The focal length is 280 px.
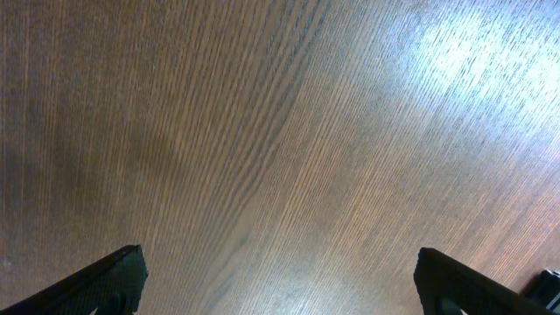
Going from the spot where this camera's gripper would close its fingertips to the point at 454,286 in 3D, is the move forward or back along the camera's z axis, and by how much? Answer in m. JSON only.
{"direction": "back", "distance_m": 0.021}

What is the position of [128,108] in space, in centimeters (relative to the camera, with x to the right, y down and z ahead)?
(-8.9, -2.8, 16.8)

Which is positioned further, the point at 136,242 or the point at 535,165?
the point at 535,165

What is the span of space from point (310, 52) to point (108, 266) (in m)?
0.15

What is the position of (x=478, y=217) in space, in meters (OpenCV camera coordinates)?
(0.174, 0.053, 0.243)

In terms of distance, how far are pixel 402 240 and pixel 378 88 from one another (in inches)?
5.29

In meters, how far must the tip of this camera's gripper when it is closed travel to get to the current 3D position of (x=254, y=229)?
0.12

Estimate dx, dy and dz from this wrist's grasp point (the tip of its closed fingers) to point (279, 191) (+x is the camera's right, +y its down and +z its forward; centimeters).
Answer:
(0.2, -1.0, 11.0)

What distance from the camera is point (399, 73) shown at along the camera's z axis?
0.599ft

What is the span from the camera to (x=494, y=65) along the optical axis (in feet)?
0.62

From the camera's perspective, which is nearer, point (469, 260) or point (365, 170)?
point (365, 170)

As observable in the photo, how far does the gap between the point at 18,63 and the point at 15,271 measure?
0.488 feet

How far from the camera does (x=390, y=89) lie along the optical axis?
0.19m

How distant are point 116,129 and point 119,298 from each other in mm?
119

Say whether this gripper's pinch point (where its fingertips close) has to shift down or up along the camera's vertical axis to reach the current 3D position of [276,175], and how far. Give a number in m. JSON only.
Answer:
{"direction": "up", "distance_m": 0.022}

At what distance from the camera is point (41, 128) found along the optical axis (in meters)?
0.17

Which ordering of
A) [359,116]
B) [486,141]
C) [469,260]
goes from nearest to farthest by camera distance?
[359,116] < [486,141] < [469,260]

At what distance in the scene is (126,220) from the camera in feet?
0.65

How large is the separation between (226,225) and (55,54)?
0.15 m

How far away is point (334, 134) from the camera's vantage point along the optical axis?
0.634 ft

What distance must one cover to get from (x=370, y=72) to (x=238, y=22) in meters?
0.09

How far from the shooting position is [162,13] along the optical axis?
15.1 centimetres

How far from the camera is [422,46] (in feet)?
0.58

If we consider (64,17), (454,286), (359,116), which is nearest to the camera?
(454,286)

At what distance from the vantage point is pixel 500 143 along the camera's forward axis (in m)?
0.22

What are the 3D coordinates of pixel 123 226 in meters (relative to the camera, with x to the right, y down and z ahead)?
(-0.108, 0.049, 0.199)

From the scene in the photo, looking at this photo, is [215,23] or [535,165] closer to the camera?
[215,23]
